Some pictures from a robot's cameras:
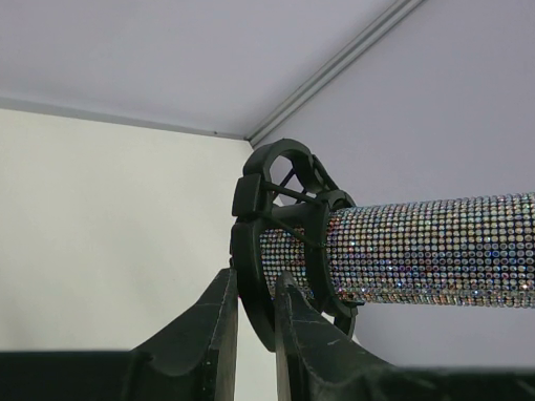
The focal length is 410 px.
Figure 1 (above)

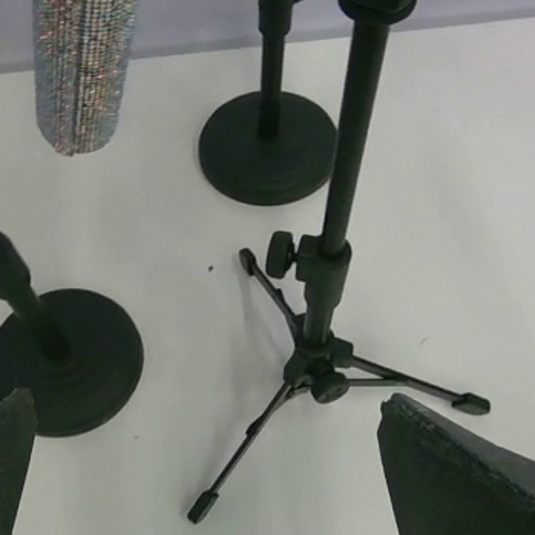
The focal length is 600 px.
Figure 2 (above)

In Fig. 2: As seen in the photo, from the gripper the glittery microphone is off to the left.
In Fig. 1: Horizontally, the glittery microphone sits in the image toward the right.
